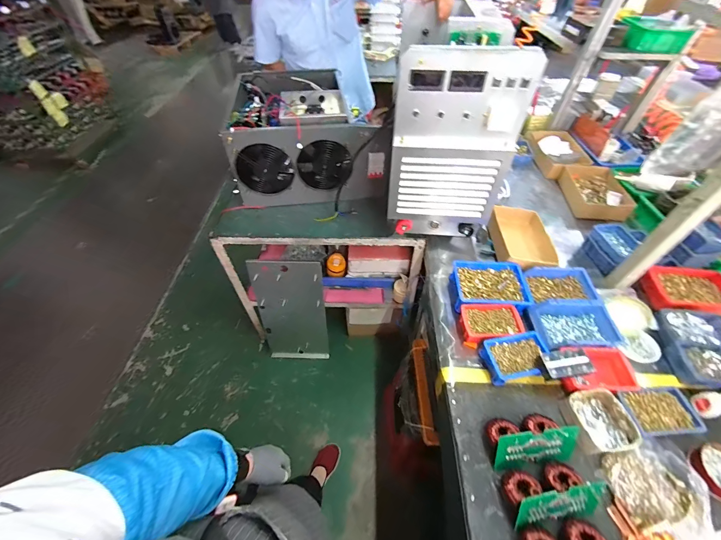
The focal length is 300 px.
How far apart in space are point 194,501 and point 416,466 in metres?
0.950

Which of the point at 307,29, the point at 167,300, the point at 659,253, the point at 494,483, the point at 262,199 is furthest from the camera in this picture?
the point at 167,300

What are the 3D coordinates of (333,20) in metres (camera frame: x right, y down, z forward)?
(-0.109, -1.011, 1.229)

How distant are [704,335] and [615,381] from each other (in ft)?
0.933

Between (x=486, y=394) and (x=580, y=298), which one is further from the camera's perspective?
(x=580, y=298)

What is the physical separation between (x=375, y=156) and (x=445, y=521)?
4.140ft

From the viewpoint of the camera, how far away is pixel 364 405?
1.393 metres

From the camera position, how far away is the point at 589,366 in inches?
26.34

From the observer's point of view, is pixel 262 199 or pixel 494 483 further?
pixel 262 199

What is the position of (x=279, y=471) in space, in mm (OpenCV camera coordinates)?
(-158, 391, 587)

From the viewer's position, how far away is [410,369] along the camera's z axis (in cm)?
103.7

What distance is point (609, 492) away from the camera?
0.593 m

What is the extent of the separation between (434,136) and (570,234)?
0.769 m

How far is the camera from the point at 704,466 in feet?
1.989

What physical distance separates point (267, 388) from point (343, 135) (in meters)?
1.147

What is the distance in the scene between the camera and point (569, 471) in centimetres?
59.0

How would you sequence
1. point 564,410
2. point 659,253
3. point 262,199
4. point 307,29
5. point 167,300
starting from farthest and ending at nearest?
point 167,300 → point 307,29 → point 262,199 → point 659,253 → point 564,410

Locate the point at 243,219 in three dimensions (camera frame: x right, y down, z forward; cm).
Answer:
(-43.5, -18.7, 112.3)

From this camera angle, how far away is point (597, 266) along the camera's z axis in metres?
0.964

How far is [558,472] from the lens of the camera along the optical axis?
59.2 cm

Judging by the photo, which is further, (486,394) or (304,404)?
(304,404)

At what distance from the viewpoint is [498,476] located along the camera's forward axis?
2.024 ft

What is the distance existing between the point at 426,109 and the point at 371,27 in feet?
7.208
